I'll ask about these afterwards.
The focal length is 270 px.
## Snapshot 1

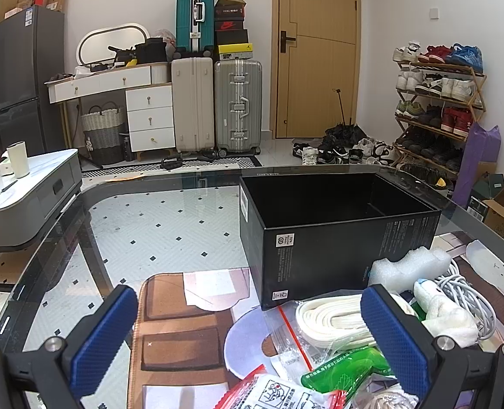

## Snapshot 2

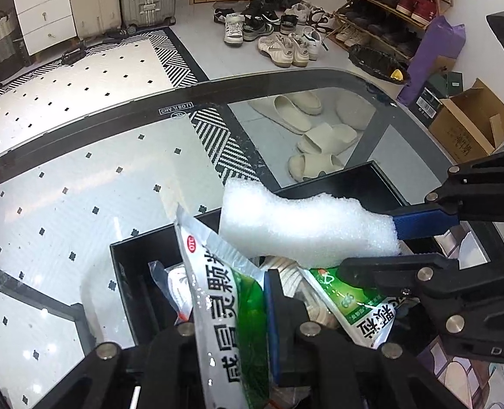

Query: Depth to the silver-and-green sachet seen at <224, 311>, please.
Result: 3.3 inches
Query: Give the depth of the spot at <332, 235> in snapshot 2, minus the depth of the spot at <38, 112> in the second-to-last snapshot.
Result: -52.4 inches
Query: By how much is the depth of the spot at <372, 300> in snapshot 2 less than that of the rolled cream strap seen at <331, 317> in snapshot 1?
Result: 1.8 inches
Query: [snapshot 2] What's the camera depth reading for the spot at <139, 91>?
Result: 37.8 inches
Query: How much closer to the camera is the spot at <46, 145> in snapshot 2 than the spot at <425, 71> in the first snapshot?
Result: 44.3 inches
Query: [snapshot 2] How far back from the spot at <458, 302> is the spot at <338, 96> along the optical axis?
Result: 13.9 inches
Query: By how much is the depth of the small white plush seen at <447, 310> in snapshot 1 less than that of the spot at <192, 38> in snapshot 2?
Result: 44.8 inches
